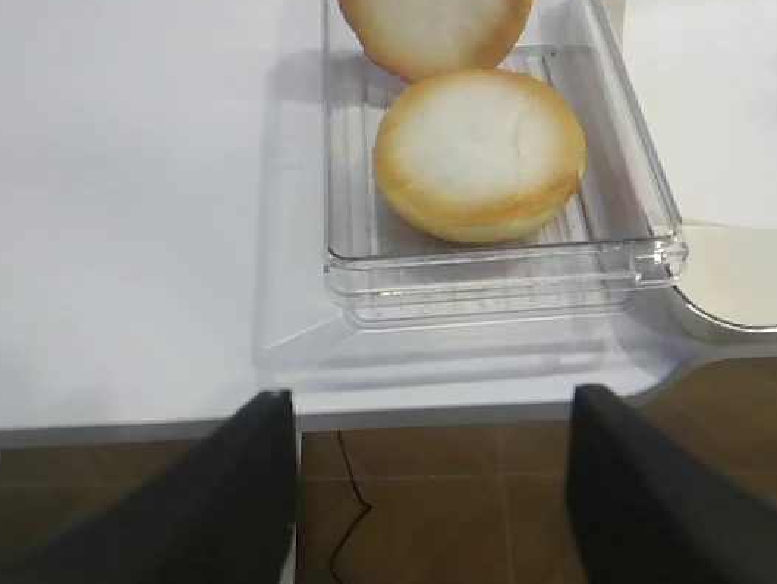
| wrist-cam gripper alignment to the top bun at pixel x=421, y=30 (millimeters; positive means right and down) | [0, -65] |
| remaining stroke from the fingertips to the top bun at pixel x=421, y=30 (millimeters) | 281 |
